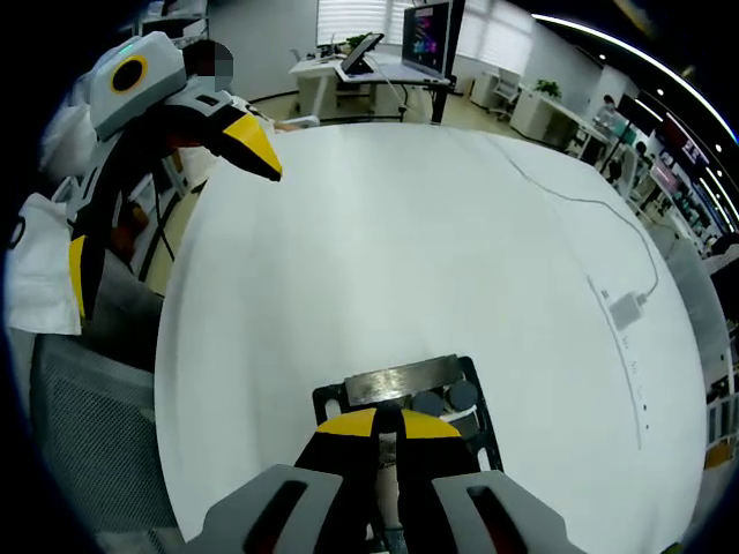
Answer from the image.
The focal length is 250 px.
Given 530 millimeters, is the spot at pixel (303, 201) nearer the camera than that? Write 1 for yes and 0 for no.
1
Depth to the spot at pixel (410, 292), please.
~23.4 centimeters.
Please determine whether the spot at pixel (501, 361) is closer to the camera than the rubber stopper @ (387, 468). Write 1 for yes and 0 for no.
0
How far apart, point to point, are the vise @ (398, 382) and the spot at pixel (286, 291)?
~13.9 centimeters.
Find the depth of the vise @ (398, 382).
~14.9 centimeters.
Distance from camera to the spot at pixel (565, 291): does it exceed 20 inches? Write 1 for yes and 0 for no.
0
